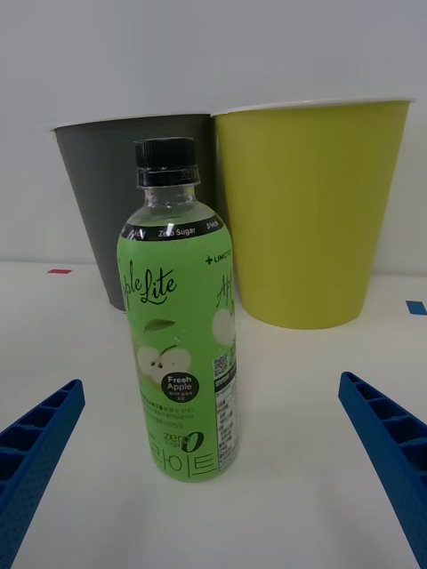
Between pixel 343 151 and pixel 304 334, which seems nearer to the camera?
pixel 343 151

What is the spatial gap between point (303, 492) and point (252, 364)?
139 millimetres

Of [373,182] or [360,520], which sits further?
[373,182]

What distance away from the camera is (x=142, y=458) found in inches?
9.68

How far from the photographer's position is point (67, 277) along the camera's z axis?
596 mm

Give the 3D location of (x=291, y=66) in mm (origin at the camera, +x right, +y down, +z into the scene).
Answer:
(106, -289, 451)

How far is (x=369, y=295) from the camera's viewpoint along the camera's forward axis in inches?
18.22

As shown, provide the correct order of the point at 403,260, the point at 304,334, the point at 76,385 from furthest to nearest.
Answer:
the point at 403,260
the point at 304,334
the point at 76,385

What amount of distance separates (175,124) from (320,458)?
0.325 metres

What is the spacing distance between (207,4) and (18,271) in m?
0.531

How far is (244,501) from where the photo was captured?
21.3cm

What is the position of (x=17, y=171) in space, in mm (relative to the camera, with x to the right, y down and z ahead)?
(-342, -207, 616)

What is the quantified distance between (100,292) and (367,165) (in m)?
0.394

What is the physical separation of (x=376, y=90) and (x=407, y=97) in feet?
0.126

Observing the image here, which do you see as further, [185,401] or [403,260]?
[403,260]

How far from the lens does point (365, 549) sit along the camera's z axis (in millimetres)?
184

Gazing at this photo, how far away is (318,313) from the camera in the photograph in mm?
383

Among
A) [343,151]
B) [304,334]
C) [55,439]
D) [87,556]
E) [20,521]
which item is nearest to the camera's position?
[20,521]

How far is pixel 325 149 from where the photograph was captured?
0.299 meters

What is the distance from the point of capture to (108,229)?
407 mm

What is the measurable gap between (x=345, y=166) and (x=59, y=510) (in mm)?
338

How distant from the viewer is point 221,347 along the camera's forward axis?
192mm

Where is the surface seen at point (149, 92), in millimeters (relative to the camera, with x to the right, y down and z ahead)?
(-88, -287, 510)
